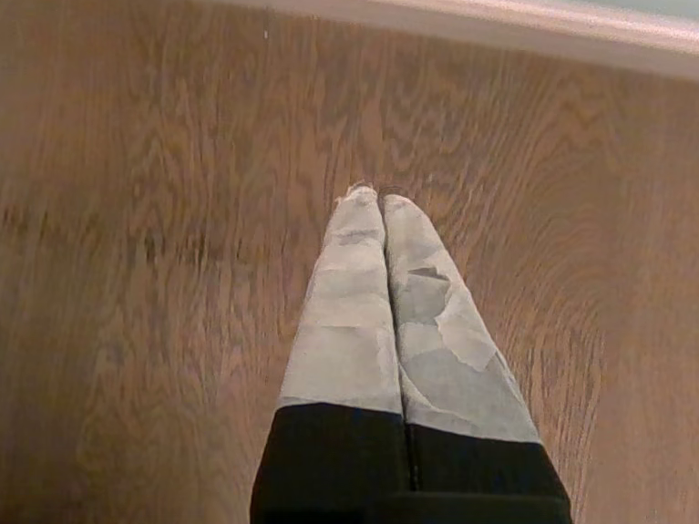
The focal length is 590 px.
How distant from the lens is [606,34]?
596 millimetres

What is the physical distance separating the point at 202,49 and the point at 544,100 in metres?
0.386

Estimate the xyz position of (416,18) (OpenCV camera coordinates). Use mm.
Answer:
(73, -264, 626)

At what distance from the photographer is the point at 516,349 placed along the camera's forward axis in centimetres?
64.2

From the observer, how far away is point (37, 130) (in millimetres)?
616

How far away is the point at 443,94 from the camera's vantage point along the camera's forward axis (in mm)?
651

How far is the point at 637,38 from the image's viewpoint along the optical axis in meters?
0.595

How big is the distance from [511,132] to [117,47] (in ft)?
1.470

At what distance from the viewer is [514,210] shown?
2.135 feet

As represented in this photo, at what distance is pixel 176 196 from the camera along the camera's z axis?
625 millimetres

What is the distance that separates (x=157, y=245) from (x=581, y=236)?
18.30 inches

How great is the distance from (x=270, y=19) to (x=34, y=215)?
33.6 centimetres

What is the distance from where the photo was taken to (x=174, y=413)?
0.616 meters

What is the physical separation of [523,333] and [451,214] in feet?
0.492

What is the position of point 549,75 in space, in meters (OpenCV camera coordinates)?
(0.227, -0.212, 0.661)

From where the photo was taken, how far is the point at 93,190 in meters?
0.618

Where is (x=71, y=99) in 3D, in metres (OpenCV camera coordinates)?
(-0.304, -0.178, 0.620)

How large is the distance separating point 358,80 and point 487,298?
278 millimetres
